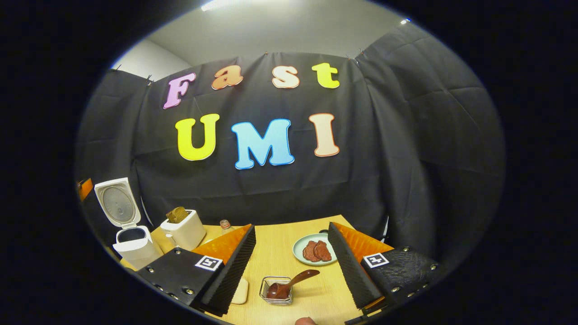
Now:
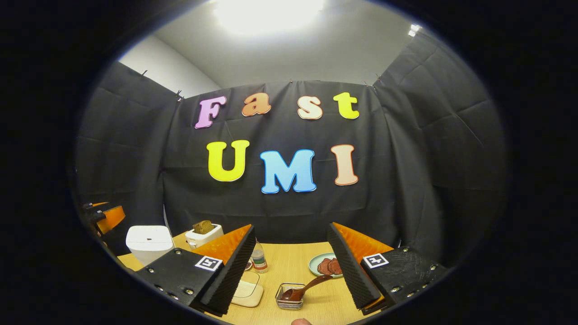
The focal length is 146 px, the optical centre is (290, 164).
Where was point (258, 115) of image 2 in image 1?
[229, 87]
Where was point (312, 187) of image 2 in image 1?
[290, 159]
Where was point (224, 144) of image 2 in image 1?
[193, 121]
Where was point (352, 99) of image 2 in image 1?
[333, 69]
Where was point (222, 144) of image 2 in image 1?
[191, 120]
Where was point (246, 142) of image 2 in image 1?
[216, 116]
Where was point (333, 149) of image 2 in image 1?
[311, 118]
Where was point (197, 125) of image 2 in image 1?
[165, 105]
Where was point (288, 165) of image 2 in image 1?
[262, 136]
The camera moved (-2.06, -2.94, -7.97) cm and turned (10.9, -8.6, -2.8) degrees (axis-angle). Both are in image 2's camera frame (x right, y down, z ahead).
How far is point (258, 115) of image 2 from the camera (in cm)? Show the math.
Match in image 1: (229, 87)
Lens distortion: too large to triangulate
Estimated depth ≈ 100.9 cm
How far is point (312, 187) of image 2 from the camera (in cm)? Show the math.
Match in image 1: (290, 159)
Lens distortion: small
Without the rotation = (290, 159) rotated by (-10.9, 8.6, 2.8) degrees = (312, 188)
Parallax in y = 188 − 187 = 1 px, too small to triangulate
Estimated depth ≈ 89.6 cm
